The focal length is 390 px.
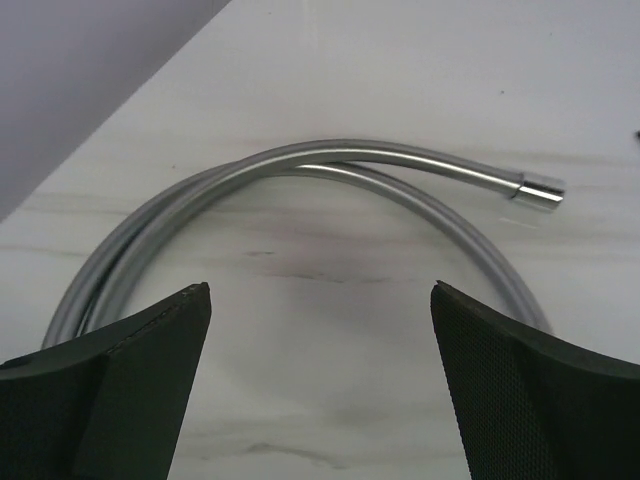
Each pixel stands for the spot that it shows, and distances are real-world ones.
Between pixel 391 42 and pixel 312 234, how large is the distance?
19.2 cm

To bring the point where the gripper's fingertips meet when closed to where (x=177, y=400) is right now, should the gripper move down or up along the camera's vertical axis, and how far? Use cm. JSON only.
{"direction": "down", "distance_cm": 3.2}

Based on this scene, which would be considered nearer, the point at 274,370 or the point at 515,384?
the point at 515,384

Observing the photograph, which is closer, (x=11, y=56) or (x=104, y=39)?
(x=11, y=56)

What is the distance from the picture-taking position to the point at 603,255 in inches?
9.47

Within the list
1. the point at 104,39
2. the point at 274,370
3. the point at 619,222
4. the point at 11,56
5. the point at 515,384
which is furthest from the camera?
the point at 104,39

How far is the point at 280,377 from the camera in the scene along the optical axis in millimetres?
211

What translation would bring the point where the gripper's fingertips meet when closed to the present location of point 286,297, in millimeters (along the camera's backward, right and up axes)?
(-82, -17, -17)

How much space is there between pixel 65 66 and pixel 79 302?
0.683 feet

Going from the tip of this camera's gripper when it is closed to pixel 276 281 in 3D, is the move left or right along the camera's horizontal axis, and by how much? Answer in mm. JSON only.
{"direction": "left", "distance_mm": 24}

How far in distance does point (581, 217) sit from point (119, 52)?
380mm

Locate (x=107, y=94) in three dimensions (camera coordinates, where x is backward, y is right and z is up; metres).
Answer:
(-0.319, -0.180, 0.117)

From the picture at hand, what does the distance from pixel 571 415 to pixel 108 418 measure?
0.293 ft

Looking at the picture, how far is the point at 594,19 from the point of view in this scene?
1.118ft

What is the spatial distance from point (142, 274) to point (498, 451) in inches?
8.39

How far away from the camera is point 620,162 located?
0.271 m

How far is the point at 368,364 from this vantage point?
213mm

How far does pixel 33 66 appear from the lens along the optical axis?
0.300 m

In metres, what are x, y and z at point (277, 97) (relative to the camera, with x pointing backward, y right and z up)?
(-0.301, -0.037, 0.107)

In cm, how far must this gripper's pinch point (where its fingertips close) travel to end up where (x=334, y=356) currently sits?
8.1

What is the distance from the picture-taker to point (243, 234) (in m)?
0.250

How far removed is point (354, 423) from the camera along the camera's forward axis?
200mm

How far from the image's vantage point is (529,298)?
8.93 inches

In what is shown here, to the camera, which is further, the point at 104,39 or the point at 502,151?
the point at 104,39

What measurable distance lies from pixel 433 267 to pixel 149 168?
0.664 ft

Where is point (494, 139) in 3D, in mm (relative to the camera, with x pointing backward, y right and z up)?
(-281, 120, 70)

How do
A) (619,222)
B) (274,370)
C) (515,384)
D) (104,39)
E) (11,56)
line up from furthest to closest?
(104,39) → (11,56) → (619,222) → (274,370) → (515,384)
